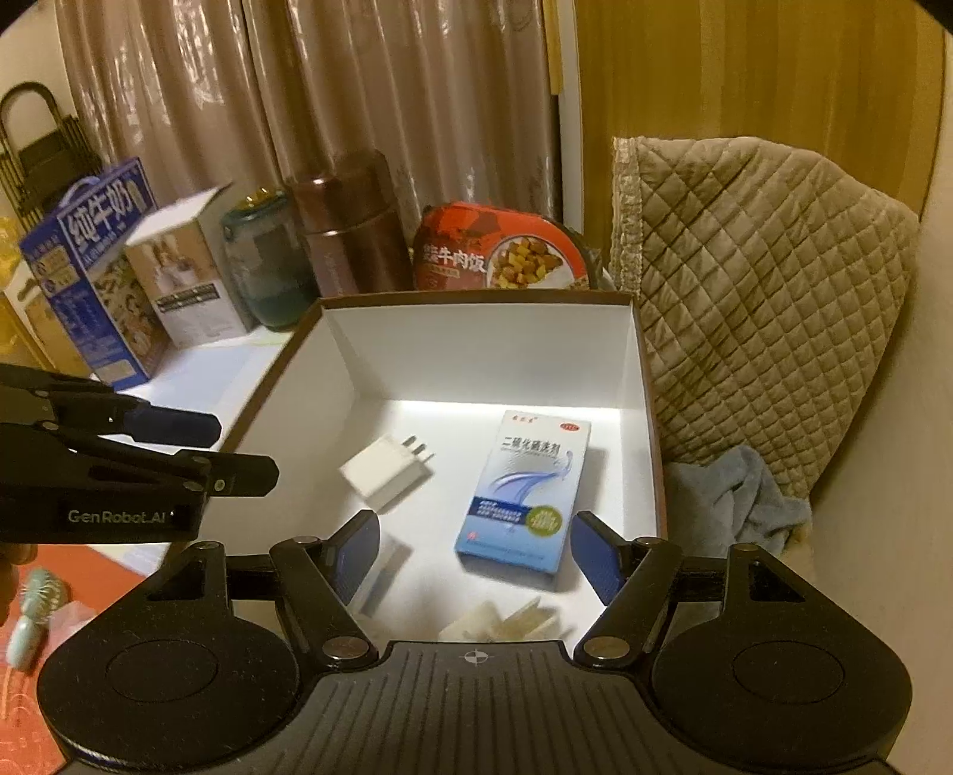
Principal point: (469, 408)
Write the position of the brown vacuum flask relative to the camera as x, y, z, in metres, using the axes x forward, y right, z up.
=> (0.384, -0.117, 0.197)
With the camera at the origin and axes x forward, y right, z up, what are the coordinates of the white plug charger in metres?
=> (0.331, -0.065, -0.041)
